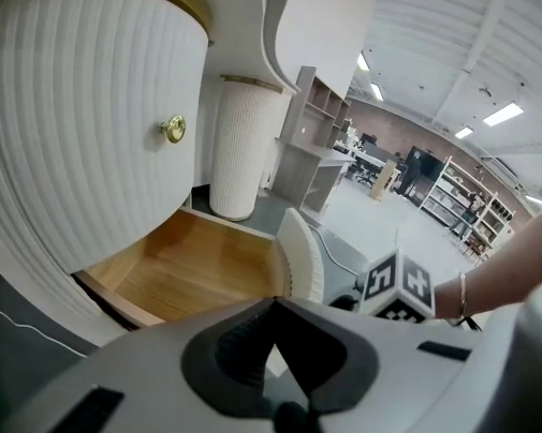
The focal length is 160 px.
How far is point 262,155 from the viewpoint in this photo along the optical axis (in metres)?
0.792

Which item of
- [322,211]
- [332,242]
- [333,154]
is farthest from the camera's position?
[322,211]

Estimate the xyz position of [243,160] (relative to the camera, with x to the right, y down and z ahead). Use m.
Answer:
(-0.131, -0.266, 0.737)

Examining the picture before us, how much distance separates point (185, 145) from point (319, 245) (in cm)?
91.0

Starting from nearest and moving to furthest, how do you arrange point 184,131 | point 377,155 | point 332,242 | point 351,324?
point 351,324 → point 184,131 → point 332,242 → point 377,155

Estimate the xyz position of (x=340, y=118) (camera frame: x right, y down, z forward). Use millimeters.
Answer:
(770, -1096, 1571)

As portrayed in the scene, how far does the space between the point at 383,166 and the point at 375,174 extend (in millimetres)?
779

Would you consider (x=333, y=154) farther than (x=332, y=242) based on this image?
Yes

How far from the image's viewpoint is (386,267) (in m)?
0.169

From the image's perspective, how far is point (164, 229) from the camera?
323mm

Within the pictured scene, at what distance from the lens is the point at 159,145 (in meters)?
0.128

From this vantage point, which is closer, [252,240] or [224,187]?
[252,240]

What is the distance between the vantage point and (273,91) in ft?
1.923

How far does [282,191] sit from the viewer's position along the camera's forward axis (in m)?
1.423

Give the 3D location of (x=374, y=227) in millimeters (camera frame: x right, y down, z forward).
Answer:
(1458, 152, 2067)

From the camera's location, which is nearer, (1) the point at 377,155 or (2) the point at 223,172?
(2) the point at 223,172

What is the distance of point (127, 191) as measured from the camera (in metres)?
0.113

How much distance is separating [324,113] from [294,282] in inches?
61.37

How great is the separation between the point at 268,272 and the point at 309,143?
5.245 ft

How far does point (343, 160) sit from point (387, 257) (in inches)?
58.44

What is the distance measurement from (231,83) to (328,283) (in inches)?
39.40

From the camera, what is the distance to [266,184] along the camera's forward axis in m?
1.418

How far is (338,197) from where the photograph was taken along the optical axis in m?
2.558
